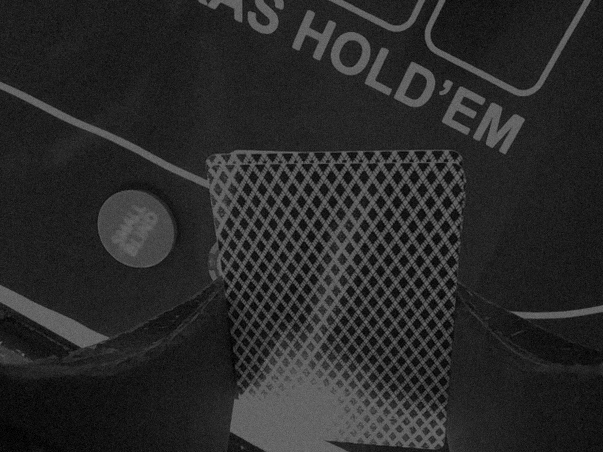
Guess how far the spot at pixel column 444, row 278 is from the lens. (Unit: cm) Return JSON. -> {"answer_cm": 10.2}
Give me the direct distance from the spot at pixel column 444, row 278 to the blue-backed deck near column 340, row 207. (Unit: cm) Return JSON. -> {"answer_cm": 3.2}
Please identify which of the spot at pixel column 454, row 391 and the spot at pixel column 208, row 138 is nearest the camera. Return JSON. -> {"answer": "spot at pixel column 454, row 391"}
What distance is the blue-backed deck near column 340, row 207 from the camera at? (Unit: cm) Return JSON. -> {"answer_cm": 10.3}
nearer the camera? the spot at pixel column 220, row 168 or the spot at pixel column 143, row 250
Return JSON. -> {"answer": "spot at pixel column 220, row 168"}
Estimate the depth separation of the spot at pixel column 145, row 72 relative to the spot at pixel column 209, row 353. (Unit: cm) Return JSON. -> {"answer_cm": 14.3}
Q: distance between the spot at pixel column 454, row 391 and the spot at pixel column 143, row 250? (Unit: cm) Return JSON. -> {"answer_cm": 21.7}
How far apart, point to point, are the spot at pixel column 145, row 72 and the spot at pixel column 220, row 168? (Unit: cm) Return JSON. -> {"answer_cm": 17.5}
